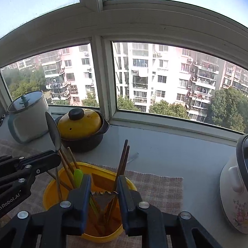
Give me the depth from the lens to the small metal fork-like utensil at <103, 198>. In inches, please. 5.0 in
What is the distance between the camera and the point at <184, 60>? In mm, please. 400 mm
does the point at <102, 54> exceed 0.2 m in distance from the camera Yes
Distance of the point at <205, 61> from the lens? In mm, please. 378 mm
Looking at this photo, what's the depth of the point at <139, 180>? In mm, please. 355 mm
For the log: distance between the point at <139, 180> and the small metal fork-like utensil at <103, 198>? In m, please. 0.250 m
